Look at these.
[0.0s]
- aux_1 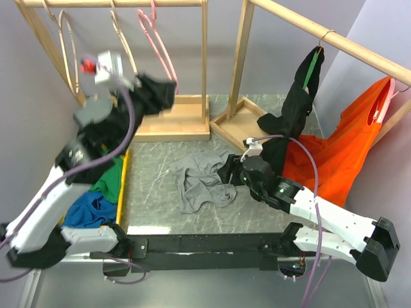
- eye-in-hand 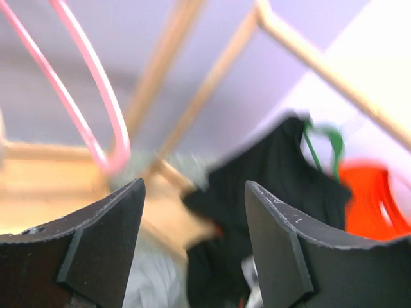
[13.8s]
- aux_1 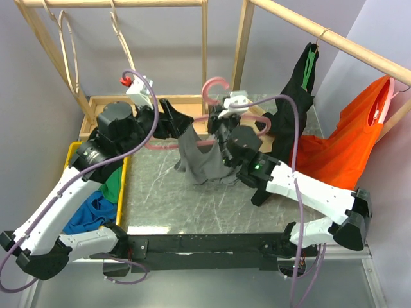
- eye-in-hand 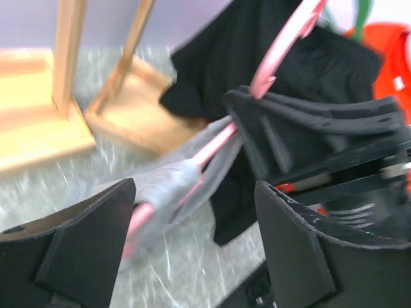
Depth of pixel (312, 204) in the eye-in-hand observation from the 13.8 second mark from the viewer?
Approx. 176 mm
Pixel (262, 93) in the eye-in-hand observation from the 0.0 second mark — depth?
Approx. 880 mm
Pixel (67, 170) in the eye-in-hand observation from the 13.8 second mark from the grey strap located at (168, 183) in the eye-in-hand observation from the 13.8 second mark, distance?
Approx. 426 mm
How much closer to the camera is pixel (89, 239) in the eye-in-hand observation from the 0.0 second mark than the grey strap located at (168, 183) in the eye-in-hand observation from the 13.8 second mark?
82 mm
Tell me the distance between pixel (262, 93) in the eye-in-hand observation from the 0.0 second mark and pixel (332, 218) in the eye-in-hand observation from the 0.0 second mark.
Approx. 545 mm
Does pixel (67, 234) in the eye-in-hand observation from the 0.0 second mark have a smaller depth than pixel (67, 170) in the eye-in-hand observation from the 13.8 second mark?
Yes
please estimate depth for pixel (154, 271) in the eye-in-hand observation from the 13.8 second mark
Approx. 505 mm
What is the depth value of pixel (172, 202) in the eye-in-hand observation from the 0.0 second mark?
Approx. 792 mm
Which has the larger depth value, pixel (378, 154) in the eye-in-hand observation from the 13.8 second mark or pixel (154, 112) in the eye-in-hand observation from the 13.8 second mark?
Pixel (154, 112) in the eye-in-hand observation from the 13.8 second mark
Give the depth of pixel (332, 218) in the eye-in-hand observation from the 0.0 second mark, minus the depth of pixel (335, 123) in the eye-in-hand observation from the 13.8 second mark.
283 mm
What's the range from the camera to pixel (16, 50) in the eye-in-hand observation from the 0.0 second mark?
Approx. 509 mm
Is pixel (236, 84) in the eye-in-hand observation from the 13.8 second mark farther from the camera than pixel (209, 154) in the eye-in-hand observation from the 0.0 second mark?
No
